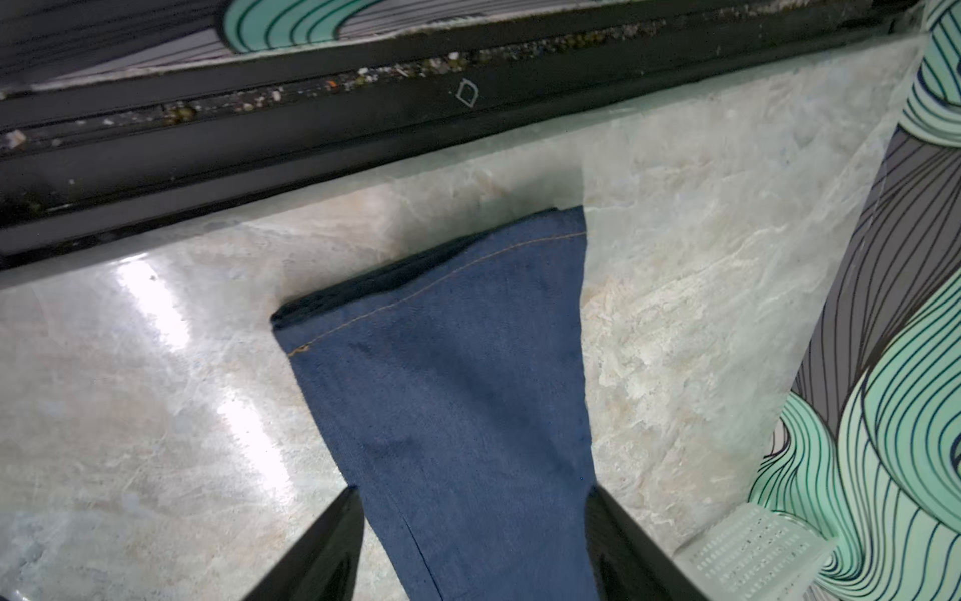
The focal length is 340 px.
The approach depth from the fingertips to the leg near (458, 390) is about nine centimetres.
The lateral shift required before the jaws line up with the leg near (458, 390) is one centimetre to the left.
